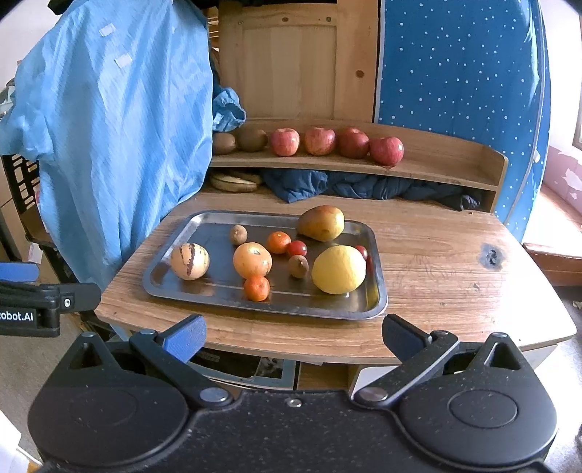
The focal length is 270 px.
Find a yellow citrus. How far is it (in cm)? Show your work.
Position in the image: (339, 269)
Opposite edges: (311, 269), (366, 269)
Apparent size = 366 - 311 = 55 px
Actual size ≈ 6.4 cm
Depth = focal length × actual size / apparent size = 270 × 6.4 / 55 = 31.4 cm
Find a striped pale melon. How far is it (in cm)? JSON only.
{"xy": [190, 261], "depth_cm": 30.8}
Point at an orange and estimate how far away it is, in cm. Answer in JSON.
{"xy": [252, 260], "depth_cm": 32.0}
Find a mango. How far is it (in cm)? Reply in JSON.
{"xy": [322, 223], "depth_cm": 38.2}
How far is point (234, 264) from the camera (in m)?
0.327
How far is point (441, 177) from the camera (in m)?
0.489
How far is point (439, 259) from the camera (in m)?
0.381
